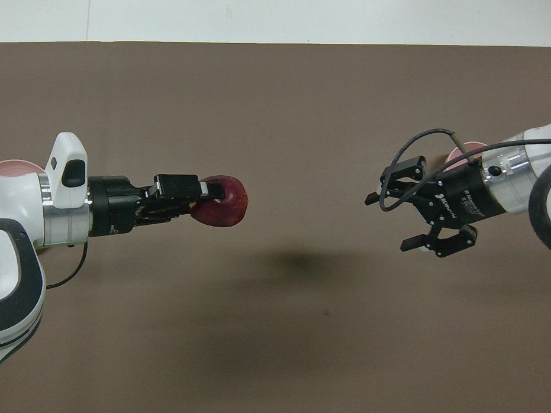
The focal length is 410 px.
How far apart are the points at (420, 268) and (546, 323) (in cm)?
28.6
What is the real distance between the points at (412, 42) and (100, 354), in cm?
96.5
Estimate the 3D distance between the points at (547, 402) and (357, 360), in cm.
39.3
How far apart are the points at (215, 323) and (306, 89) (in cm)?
55.5
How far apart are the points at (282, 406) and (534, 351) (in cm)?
53.5
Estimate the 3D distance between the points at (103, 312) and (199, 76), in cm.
55.5
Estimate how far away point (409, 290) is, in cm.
85.8
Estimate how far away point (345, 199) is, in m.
0.885
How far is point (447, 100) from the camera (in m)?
0.923
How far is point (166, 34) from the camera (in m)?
0.934
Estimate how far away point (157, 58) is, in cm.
92.6
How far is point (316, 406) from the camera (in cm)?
82.4
